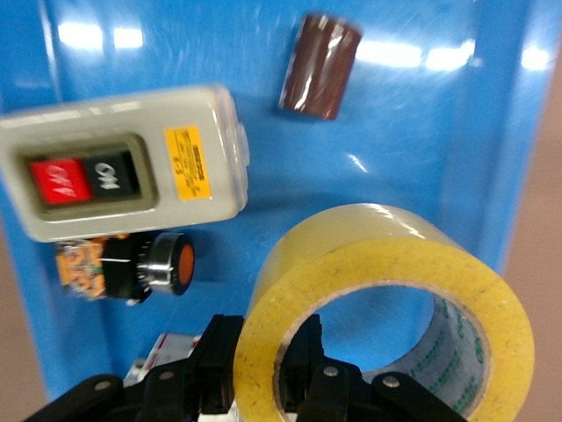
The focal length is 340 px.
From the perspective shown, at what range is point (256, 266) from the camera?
215 mm

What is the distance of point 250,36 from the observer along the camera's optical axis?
17.3cm

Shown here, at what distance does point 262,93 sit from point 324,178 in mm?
58

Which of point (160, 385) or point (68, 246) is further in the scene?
point (68, 246)

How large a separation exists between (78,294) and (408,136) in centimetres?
20.5

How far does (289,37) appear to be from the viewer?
0.173 m

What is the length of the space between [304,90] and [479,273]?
0.107m

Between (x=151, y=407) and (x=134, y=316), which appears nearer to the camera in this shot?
(x=151, y=407)

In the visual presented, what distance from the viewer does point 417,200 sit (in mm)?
200

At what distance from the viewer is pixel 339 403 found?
90mm

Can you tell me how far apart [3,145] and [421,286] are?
0.170m

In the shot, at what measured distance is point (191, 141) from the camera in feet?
0.465

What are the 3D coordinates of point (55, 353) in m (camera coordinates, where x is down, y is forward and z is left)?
(0.082, 0.200, 0.135)

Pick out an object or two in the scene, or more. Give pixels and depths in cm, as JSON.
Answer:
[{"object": "tape", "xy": [386, 309], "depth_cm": 22.3}, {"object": "small brown roll", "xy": [320, 66], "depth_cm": 15.6}, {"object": "grey switch box", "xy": [124, 184], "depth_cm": 14.4}]

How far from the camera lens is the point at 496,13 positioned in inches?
6.20

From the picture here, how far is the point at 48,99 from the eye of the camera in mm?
176

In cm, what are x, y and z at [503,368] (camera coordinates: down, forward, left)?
(5.5, 12.0, -7.8)

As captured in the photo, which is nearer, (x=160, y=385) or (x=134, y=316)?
(x=160, y=385)
